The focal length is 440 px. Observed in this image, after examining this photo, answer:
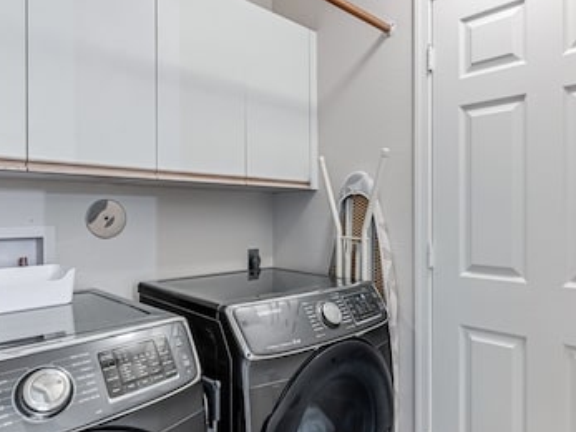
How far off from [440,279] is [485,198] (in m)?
0.36

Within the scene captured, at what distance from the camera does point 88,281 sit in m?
1.73

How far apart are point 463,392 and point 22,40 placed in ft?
6.15

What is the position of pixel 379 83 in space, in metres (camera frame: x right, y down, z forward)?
(0.40, -0.57, 1.91)

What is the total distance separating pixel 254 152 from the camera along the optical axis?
6.14 ft

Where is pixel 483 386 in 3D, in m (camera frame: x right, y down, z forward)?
(0.72, 0.62, 1.59)

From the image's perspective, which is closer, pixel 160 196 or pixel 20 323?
pixel 20 323

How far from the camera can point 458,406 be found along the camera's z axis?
1653mm

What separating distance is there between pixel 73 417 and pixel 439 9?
5.83ft

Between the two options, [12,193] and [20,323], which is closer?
[20,323]

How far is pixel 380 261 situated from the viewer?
73.2 inches

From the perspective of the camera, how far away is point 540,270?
1.45 m

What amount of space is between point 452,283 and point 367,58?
1.03 m

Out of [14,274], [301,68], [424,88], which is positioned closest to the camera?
[14,274]

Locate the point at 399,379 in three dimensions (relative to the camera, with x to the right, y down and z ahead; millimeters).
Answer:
(470, 686, 1832)

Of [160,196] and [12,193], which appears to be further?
[160,196]

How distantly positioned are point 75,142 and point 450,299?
1426 millimetres

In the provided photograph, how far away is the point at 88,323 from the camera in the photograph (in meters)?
1.18

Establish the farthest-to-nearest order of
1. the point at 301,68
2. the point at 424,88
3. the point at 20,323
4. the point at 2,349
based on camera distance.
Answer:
1. the point at 301,68
2. the point at 424,88
3. the point at 20,323
4. the point at 2,349

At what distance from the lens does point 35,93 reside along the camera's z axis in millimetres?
1310

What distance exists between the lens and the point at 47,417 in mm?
870

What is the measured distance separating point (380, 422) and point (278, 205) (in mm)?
1172

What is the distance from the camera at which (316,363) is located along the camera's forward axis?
1368 mm
